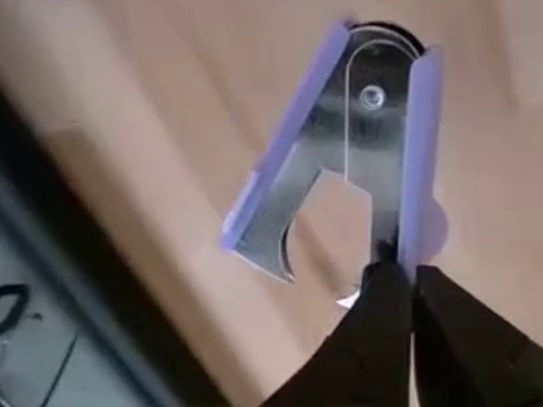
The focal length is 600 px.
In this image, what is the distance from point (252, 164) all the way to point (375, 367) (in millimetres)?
102

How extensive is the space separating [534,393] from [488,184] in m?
0.09

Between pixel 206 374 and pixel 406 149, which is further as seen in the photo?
pixel 206 374

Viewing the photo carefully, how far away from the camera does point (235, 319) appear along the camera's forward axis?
204mm

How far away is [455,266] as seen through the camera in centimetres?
16.1

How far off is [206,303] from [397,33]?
0.430ft

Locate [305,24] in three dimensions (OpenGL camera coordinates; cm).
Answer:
(0.8, 4.1, -13.5)

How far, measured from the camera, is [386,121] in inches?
4.07

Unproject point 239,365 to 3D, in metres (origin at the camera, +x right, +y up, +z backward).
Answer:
(-0.011, -0.059, -0.219)

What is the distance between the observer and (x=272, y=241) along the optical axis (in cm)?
12.2

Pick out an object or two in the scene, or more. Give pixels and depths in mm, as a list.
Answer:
- purple staple remover (353, 143): 108 mm

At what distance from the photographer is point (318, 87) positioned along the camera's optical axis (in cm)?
10.6

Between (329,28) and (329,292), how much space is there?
83 millimetres

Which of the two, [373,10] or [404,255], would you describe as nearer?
[404,255]

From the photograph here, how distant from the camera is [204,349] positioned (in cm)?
22.0

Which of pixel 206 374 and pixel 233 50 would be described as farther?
pixel 206 374

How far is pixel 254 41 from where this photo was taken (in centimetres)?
14.2

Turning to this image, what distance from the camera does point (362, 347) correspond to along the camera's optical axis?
73 millimetres
